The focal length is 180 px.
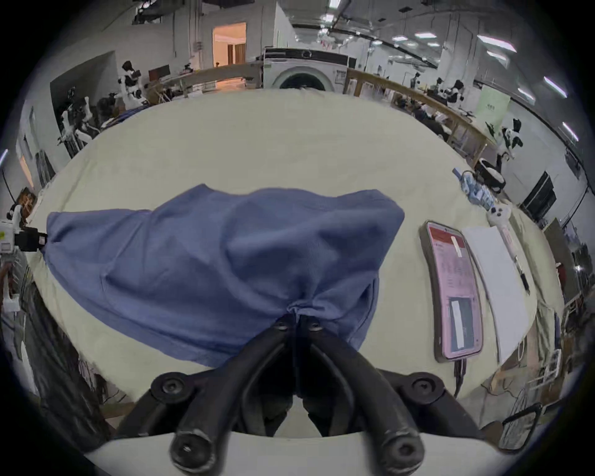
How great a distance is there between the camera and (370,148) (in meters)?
0.291

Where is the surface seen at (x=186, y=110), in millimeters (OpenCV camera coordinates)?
(-395, -453, 436)

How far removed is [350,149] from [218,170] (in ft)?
0.722

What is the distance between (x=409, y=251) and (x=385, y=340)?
0.100 meters

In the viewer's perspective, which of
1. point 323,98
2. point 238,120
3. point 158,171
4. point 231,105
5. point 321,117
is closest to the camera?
point 158,171

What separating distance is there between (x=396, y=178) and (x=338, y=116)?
277mm

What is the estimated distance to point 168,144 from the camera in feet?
0.882

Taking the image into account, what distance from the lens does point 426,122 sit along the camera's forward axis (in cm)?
260.4

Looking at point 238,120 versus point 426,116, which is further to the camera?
point 426,116

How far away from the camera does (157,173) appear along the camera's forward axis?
0.212m

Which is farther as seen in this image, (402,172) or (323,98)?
(323,98)

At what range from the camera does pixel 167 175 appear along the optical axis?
0.687 feet

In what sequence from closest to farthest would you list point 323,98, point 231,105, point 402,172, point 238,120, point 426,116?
point 402,172 → point 238,120 → point 231,105 → point 323,98 → point 426,116

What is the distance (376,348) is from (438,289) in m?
0.092

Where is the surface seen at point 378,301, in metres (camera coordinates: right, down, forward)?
(0.070, 0.055, 0.136)

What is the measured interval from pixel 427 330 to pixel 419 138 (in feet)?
1.892

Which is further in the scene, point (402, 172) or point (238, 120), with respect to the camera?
point (238, 120)

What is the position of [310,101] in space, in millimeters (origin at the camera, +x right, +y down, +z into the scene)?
(43, -450, 469)

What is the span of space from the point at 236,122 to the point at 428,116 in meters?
5.070

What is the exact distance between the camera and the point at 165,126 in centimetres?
34.5

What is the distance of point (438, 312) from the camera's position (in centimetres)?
12.6

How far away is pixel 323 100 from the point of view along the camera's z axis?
0.507 metres

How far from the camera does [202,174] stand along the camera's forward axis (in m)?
0.211
